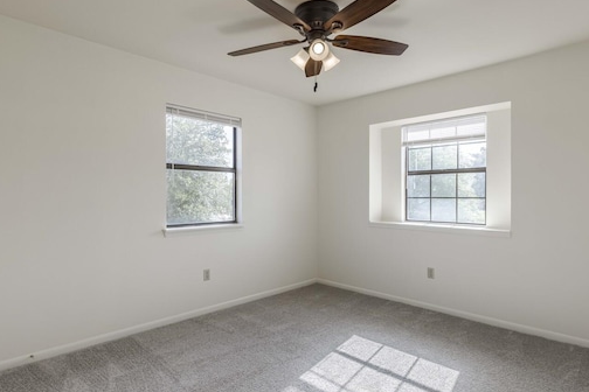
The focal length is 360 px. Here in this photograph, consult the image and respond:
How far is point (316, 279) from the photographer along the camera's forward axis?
4939mm

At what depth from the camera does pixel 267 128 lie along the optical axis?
4244 mm

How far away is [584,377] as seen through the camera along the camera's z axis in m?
2.51

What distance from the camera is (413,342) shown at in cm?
304

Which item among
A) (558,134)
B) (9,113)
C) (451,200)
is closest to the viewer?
(9,113)

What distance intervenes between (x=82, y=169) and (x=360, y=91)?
2962 millimetres

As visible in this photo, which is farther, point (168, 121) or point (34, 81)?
point (168, 121)

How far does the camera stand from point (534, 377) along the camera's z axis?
250 cm

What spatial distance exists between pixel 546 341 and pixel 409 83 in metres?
2.67

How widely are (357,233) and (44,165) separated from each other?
3.31 metres

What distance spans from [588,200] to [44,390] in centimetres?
410

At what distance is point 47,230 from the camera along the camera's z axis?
2.57 meters

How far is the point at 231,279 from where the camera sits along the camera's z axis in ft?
12.7

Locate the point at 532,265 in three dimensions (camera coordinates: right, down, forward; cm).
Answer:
(205, 60, 327)

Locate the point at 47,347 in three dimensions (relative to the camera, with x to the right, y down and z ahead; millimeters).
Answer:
(-1822, 1114, 2571)

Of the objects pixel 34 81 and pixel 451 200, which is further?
pixel 451 200

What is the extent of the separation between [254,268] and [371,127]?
215 cm

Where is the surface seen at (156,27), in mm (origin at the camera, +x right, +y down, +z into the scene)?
(-1001, -1216, 2578)

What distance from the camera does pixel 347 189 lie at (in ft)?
15.1

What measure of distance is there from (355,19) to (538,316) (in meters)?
2.92

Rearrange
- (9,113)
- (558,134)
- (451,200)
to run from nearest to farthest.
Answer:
(9,113), (558,134), (451,200)

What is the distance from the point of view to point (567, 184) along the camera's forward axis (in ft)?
10.1

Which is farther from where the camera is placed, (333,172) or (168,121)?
(333,172)
